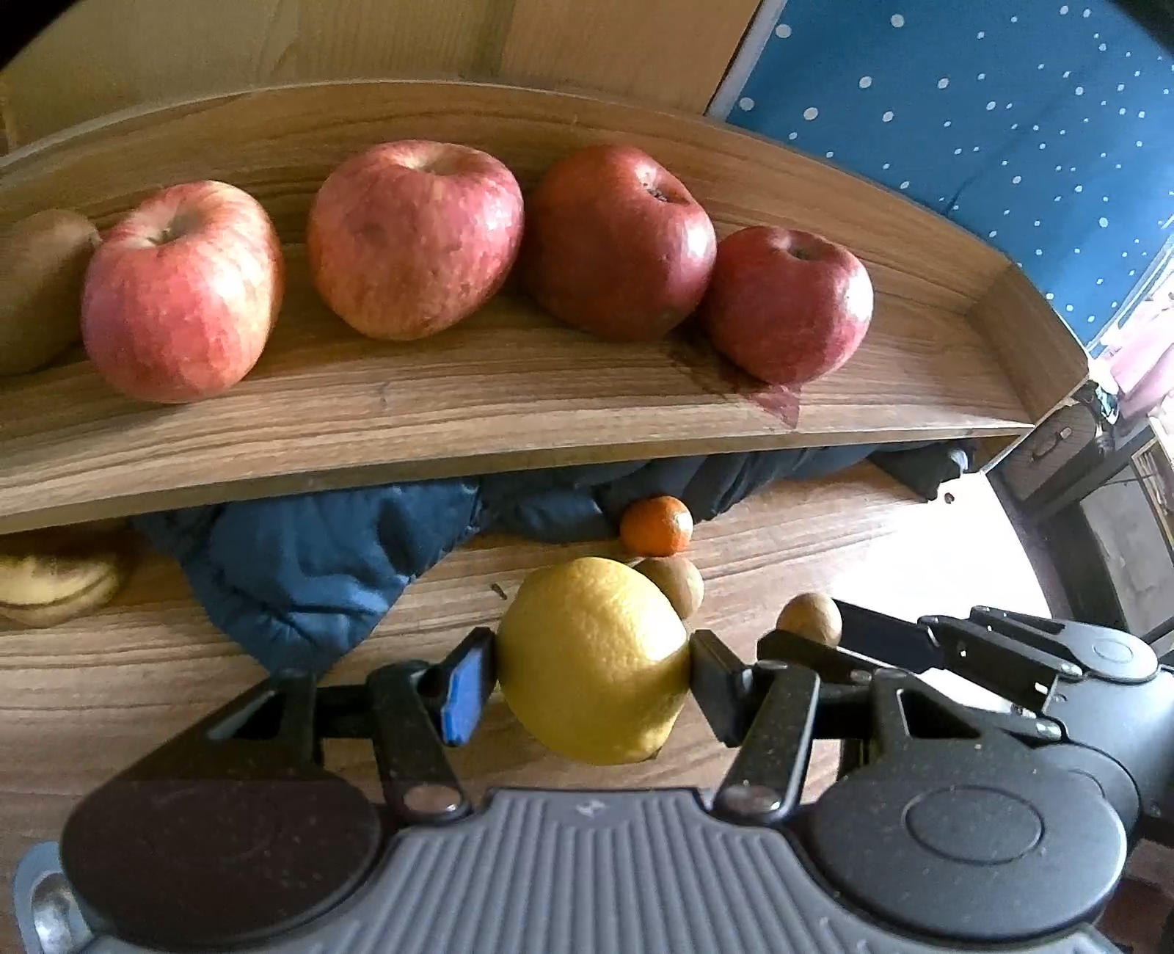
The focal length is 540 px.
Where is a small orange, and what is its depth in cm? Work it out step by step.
Position in the image: (658, 525)
Endpoints: (620, 526), (693, 526)
Apparent size = 693 - 620 = 73 px
Actual size: about 2.9 cm
Distance from the camera = focal length * actual size / apparent size = 540 * 2.9 / 73 = 21.5 cm
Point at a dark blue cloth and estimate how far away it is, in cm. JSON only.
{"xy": [299, 574], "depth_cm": 15.4}
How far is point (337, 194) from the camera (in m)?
0.118
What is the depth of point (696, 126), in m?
0.175
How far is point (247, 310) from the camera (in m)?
0.111
